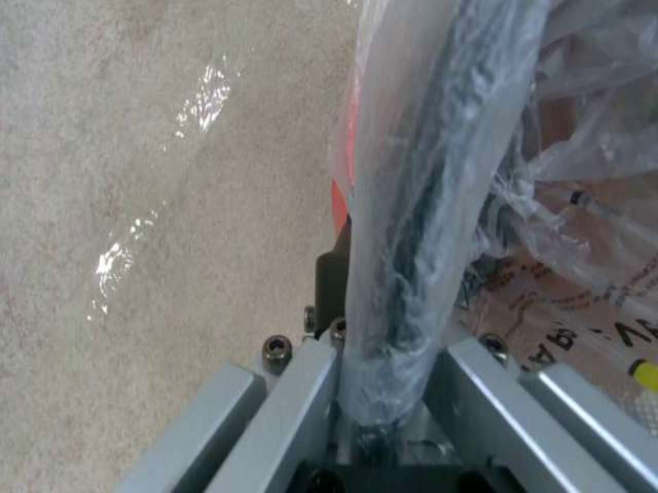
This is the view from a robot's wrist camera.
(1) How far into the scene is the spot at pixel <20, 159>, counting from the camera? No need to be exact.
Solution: The spot at pixel <20, 159> sits about 416 millimetres away.
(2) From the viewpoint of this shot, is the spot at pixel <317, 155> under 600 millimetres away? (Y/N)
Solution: Y.
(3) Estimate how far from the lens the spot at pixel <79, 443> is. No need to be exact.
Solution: 394 millimetres.
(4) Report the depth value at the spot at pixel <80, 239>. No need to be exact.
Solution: The camera is 409 millimetres from the spot at pixel <80, 239>.
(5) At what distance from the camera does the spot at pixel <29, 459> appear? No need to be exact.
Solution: It's about 394 millimetres away.
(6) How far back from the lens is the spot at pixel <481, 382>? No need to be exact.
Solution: That's 76 millimetres.
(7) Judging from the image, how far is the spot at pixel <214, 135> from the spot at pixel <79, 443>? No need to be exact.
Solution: 323 millimetres or so.
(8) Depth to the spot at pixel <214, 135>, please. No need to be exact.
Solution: 417 millimetres from the camera.
